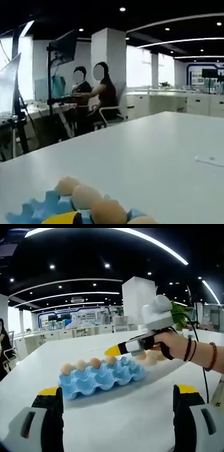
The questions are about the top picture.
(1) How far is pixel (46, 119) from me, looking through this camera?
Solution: 2.15 m
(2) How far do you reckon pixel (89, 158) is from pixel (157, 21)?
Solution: 4.54 m
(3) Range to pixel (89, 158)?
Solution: 0.45 m
